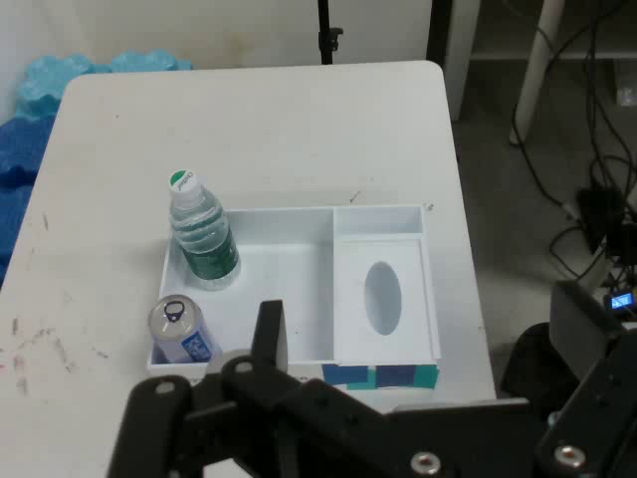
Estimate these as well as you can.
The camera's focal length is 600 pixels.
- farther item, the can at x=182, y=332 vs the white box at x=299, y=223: white box
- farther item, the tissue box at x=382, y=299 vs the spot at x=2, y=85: spot at x=2, y=85
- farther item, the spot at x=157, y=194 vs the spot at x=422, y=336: spot at x=157, y=194
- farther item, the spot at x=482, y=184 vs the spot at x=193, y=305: spot at x=482, y=184
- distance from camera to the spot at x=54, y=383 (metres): 0.689
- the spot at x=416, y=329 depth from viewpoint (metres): 0.622
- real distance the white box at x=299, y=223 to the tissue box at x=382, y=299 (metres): 0.149
